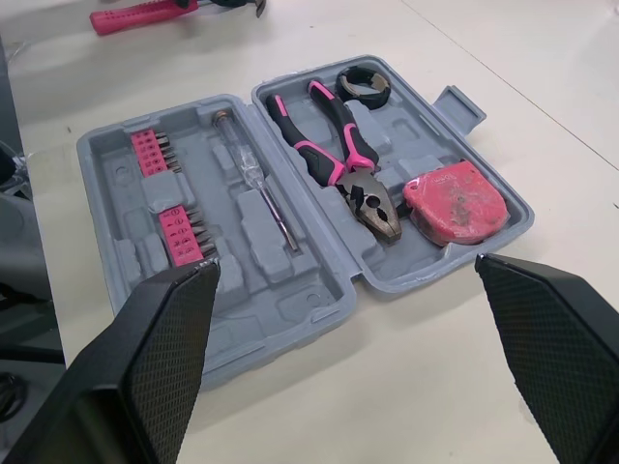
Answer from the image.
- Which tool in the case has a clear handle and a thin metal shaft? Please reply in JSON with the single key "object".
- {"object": "screwdriver"}
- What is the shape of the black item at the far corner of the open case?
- Round, like a ring
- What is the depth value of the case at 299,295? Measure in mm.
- I'd say 215 millimeters.
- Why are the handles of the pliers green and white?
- The handles of the pliers are in fact black and pink.
